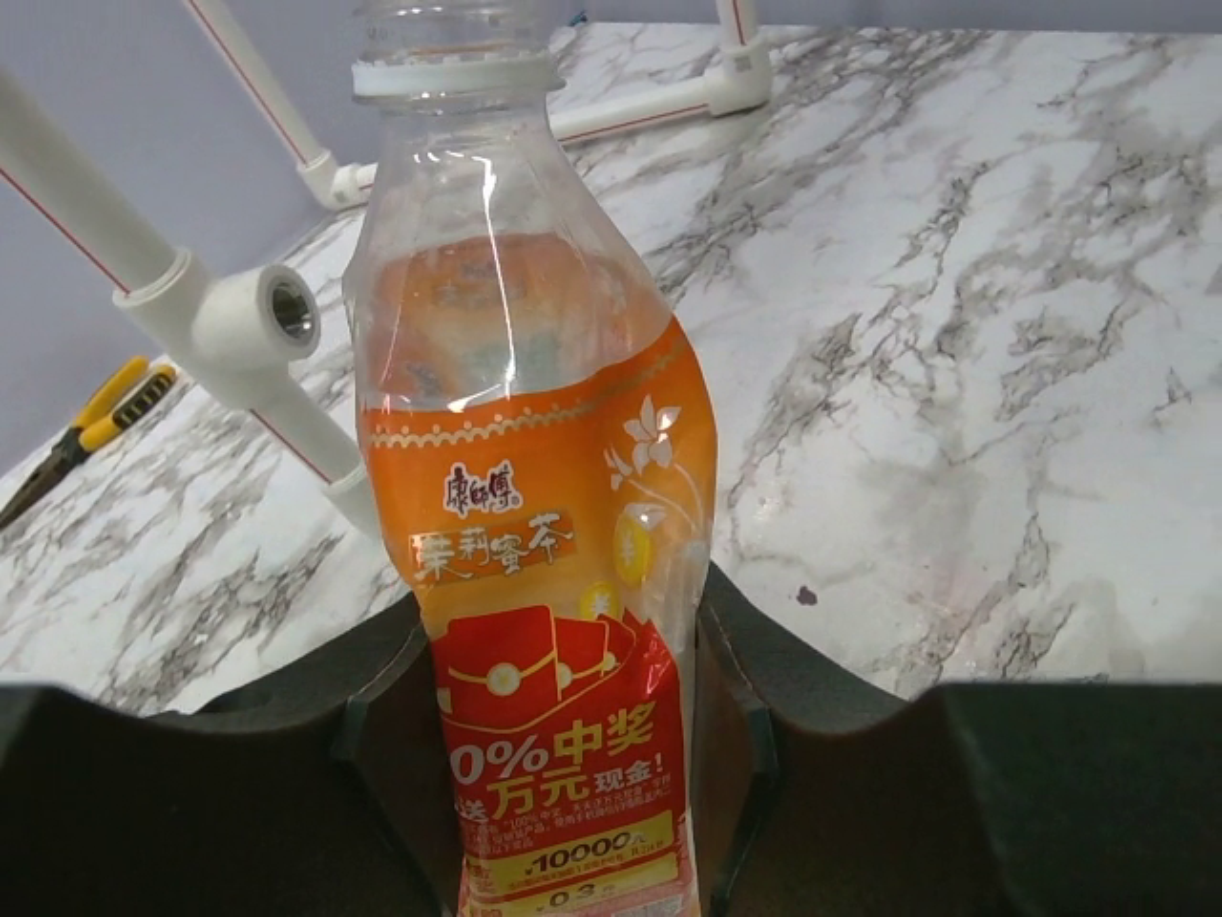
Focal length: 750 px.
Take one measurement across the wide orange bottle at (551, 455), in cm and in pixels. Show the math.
True span ≈ 5.3 cm
Edges: (370, 476), (714, 438)
Span in the image = √((714 - 370)² + (476 - 438)²) = 346 px
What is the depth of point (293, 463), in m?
0.475
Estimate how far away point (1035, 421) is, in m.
0.329
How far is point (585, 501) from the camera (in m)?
0.102
